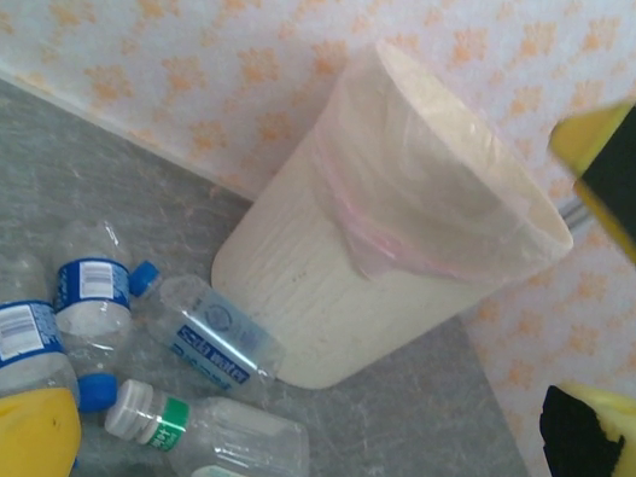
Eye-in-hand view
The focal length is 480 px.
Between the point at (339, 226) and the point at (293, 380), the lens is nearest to the point at (339, 226).
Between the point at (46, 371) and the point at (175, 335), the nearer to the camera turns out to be the point at (46, 371).
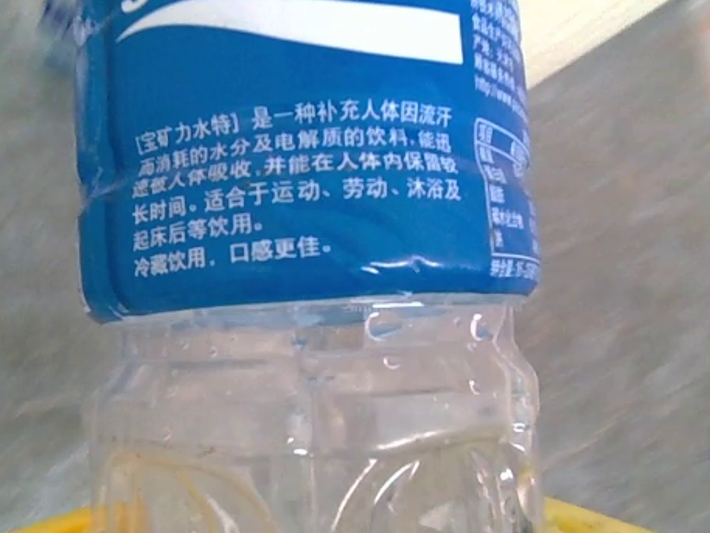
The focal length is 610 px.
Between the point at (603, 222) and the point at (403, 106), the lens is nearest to the point at (403, 106).
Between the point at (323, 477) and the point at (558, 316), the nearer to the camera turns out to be the point at (323, 477).
